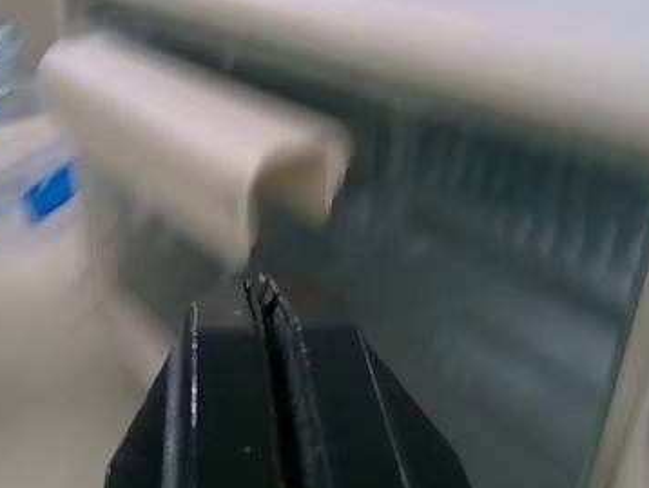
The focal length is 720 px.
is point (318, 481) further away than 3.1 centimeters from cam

Yes

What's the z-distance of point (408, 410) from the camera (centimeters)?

Around 6.8 centimeters

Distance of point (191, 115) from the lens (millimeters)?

Around 195 millimeters

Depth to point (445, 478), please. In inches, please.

Around 2.5 inches

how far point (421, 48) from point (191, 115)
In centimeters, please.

Around 6.7 centimeters

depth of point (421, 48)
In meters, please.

Around 0.163 meters

